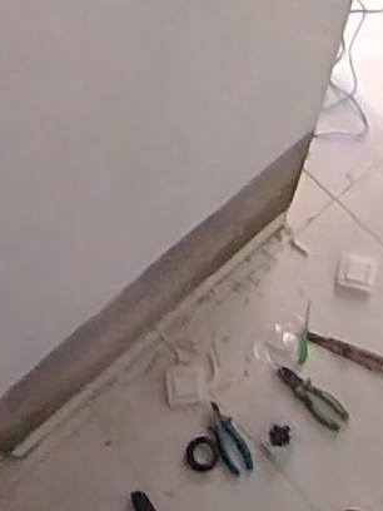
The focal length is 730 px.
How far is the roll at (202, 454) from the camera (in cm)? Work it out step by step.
Edge pixels: (202, 435), (202, 472)
Actual span ≈ 8.2 cm
Span in the image = 472 − 435 = 37 px
Depth = focal length × actual span / span in the image = 730 × 8.2 / 37 = 161.8 cm
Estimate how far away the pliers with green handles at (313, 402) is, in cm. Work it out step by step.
Edge pixels: (282, 366), (343, 426)
Actual span ≈ 19.4 cm
Span in the image = √((343 − 282)² + (426 − 366)²) = 86 px
Depth = focal length × actual span / span in the image = 730 × 19.4 / 86 = 164.7 cm
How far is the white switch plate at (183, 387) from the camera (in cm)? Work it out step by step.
Edge pixels: (164, 384), (206, 384)
Actual span ≈ 9.5 cm
Span in the image = 206 − 164 = 42 px
Depth = focal length × actual span / span in the image = 730 × 9.5 / 42 = 165.1 cm
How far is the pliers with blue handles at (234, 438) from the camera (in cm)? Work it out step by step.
Edge pixels: (215, 401), (237, 475)
Actual span ≈ 17.3 cm
Span in the image = √((237 − 215)² + (475 − 401)²) = 77 px
Depth = focal length × actual span / span in the image = 730 × 17.3 / 77 = 164.0 cm
